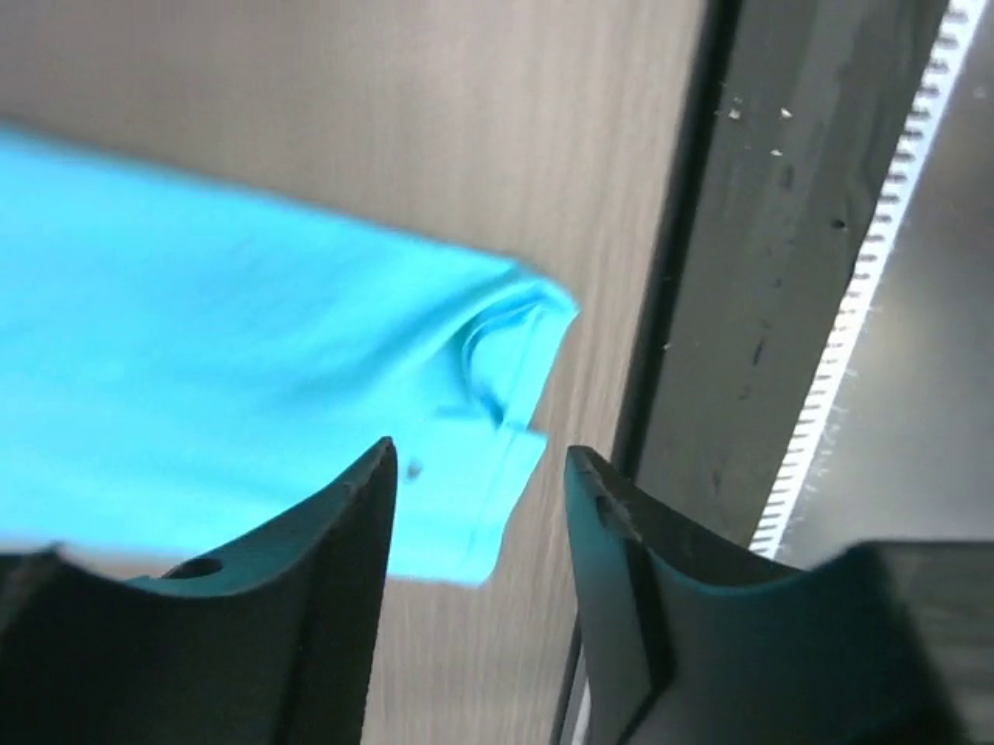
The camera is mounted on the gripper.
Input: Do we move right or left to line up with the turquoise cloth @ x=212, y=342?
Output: left
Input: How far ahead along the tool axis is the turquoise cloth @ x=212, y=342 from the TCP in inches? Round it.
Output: 4
